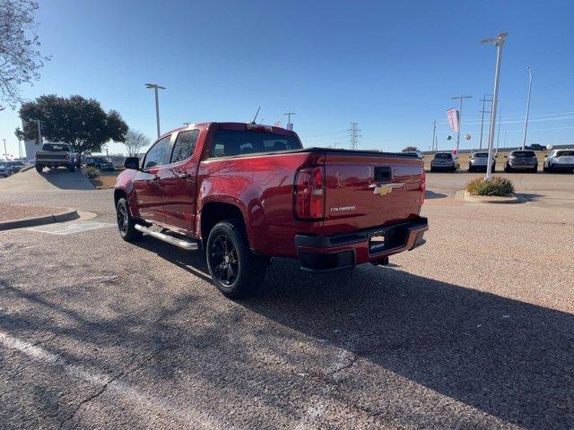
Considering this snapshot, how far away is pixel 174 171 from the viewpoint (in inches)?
201

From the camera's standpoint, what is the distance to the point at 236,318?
3.73 m

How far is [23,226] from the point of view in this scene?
28.8 feet

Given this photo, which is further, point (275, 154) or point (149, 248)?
point (149, 248)

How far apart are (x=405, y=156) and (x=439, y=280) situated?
5.66 ft

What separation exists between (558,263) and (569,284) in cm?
100

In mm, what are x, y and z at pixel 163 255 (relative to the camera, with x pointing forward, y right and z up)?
(6160, -1992, -659)

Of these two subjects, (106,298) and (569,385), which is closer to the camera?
(569,385)

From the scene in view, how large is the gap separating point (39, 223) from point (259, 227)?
789 centimetres

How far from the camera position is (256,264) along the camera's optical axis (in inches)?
156

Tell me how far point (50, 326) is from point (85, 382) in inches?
47.2

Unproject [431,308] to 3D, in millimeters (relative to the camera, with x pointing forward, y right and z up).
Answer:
(3930, 1493, -966)

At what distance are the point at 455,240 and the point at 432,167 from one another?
24.8 metres

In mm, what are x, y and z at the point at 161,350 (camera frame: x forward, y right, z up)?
(3105, -1019, -1106)

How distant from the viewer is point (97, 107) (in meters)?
50.0

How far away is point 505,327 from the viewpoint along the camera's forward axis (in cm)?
348

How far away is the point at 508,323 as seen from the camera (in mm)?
3553

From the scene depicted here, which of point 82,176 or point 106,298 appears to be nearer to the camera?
point 106,298

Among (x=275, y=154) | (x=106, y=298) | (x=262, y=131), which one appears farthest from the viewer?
(x=262, y=131)

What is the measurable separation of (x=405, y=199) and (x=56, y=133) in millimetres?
54478

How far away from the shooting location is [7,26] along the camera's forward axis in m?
9.41

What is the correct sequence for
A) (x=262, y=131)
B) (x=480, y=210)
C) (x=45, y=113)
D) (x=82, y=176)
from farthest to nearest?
(x=45, y=113), (x=82, y=176), (x=480, y=210), (x=262, y=131)

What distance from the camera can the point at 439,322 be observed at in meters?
3.61
